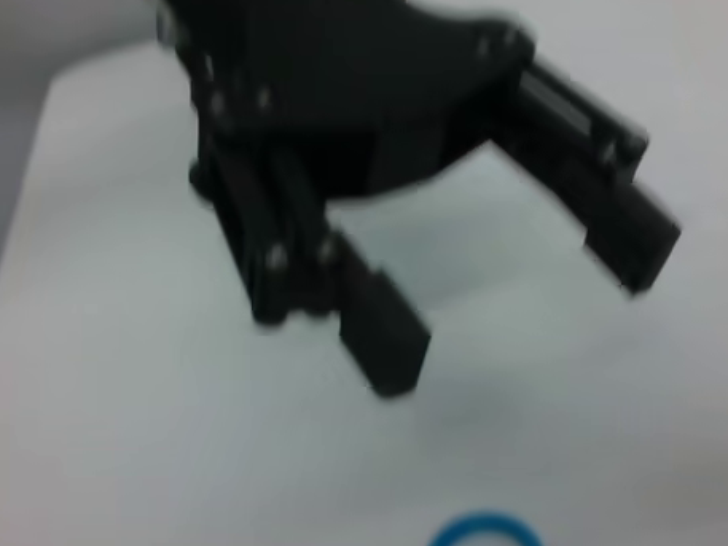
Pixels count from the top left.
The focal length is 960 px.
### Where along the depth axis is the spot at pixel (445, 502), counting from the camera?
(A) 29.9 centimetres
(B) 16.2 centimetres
A

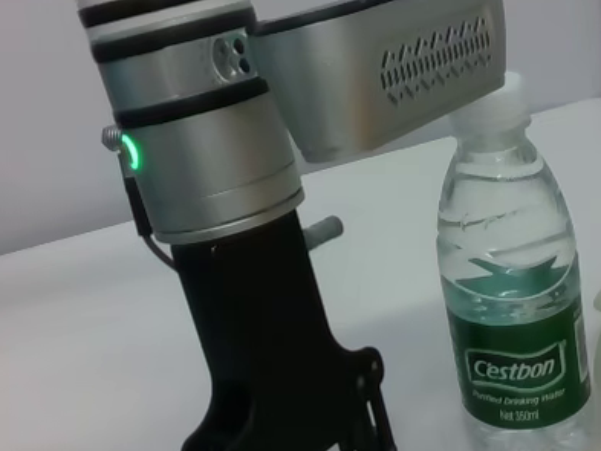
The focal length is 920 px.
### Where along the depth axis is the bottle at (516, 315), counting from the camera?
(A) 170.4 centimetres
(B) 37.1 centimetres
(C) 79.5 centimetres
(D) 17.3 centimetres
B

